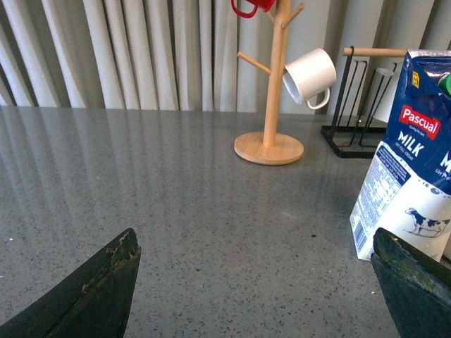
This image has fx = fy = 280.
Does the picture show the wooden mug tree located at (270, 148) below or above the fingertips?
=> above
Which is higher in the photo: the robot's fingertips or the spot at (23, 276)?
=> the robot's fingertips
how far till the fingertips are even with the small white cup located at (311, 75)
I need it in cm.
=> 38.1
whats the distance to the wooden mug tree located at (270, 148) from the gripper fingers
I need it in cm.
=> 42.5
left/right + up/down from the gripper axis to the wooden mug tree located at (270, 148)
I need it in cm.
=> right: 7.3; down: 14.8
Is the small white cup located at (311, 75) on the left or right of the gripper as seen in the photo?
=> right
